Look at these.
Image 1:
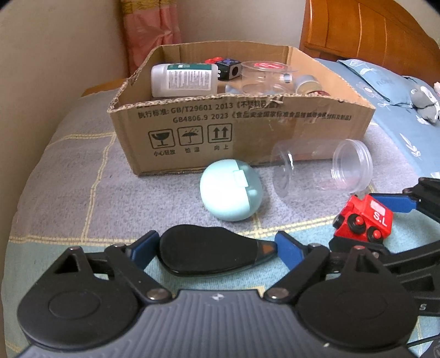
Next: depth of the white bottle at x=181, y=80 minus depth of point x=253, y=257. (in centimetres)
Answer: 9.2 centimetres.
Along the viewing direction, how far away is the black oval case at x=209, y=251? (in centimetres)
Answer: 13.2 centimetres.
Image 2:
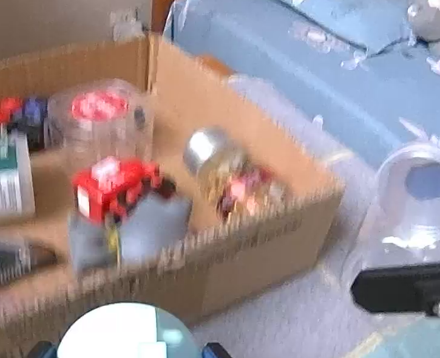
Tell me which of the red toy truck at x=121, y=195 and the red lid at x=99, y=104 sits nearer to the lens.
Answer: The red toy truck.
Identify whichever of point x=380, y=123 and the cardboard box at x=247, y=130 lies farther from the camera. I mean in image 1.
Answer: Point x=380, y=123.
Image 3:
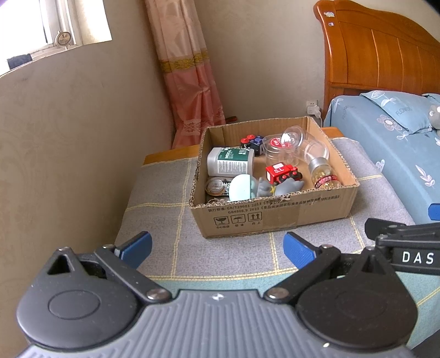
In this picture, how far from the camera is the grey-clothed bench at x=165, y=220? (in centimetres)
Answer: 36.4 centimetres.
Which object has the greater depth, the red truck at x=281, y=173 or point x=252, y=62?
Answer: Point x=252, y=62.
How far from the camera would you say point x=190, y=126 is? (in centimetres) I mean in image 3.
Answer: 94.9 centimetres.
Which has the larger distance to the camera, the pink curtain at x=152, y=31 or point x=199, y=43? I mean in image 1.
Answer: The pink curtain at x=152, y=31.
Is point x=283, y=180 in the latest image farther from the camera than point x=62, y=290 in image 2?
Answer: Yes.
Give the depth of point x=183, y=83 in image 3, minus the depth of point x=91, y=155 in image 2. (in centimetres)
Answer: 53.2 centimetres.
